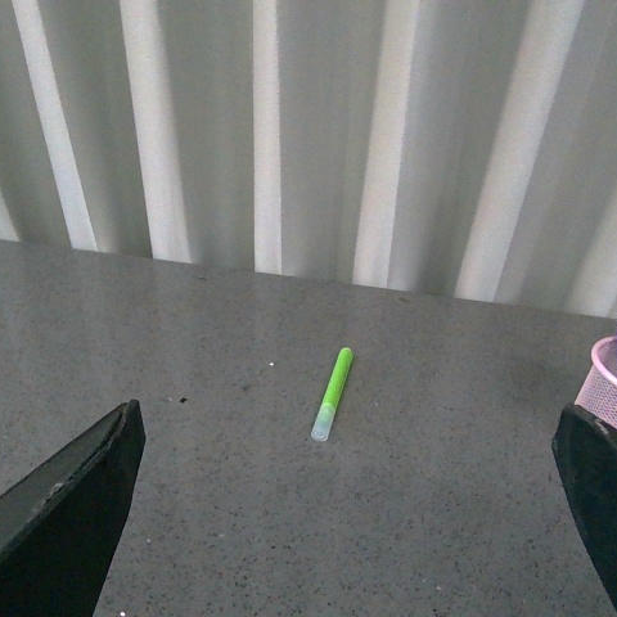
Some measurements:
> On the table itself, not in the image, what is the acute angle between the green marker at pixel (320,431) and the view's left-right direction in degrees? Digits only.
76
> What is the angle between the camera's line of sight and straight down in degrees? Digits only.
59
